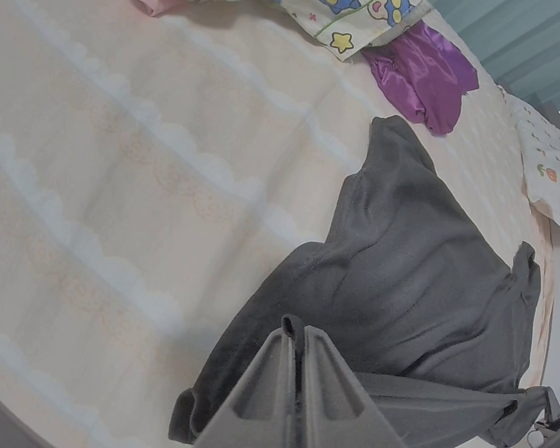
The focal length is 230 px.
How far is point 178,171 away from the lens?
121 millimetres

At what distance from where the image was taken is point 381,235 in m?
0.15

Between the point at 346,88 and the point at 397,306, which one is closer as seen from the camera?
the point at 397,306

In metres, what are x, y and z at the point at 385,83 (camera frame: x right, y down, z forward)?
(0.113, -0.153, 0.203)

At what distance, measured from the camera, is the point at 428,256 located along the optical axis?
0.580ft

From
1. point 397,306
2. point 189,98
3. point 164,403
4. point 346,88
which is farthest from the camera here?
point 346,88

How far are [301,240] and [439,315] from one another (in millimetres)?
152

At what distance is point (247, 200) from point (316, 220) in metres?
0.05

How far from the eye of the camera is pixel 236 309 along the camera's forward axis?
11.9cm

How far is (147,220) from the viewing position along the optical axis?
110 millimetres

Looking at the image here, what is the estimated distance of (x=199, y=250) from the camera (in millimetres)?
117

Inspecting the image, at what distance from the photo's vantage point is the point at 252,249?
0.423 feet

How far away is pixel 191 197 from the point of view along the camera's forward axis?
12.1 centimetres

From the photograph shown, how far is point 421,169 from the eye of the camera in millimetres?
160

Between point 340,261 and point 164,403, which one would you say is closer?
point 164,403

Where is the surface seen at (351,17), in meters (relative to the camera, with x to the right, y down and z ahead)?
(0.063, -0.194, 0.156)

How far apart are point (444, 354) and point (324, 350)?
0.17 m

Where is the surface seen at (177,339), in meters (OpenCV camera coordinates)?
(-0.053, 0.059, 0.103)

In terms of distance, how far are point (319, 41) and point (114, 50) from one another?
0.597 ft

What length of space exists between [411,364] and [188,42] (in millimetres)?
304

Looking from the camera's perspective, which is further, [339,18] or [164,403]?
[339,18]

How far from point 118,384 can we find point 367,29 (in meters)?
0.33

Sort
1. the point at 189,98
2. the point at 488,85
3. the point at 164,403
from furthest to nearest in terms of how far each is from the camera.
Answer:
the point at 488,85
the point at 189,98
the point at 164,403
